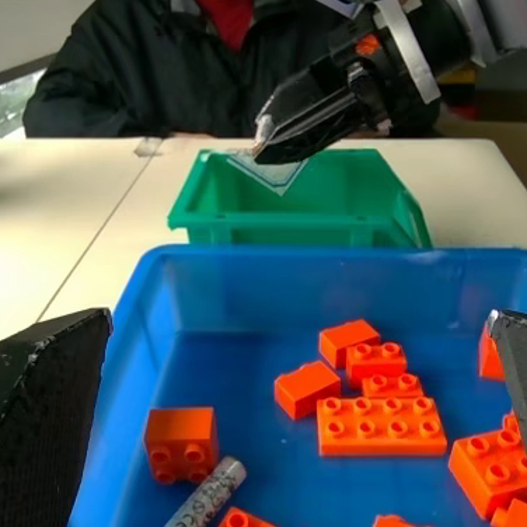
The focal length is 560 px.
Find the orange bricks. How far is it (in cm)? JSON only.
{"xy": [380, 423], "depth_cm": 26.9}
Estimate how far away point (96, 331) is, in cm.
9.2
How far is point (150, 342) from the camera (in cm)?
30.2
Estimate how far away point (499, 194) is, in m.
0.531
